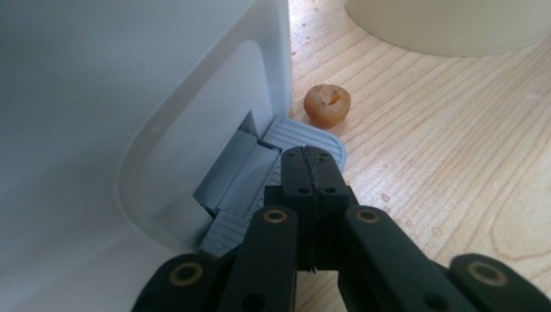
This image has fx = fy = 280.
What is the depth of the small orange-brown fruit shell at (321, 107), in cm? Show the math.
Actual span ≈ 2.1 cm
Opposite edges: (304, 107), (350, 107)
Apparent span = 350 − 304 = 46 px
Distance = focal length × actual span / apparent span = 280 × 2.1 / 46 = 12.8 cm
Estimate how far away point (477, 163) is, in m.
0.12
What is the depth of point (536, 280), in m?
0.10
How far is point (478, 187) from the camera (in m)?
0.12
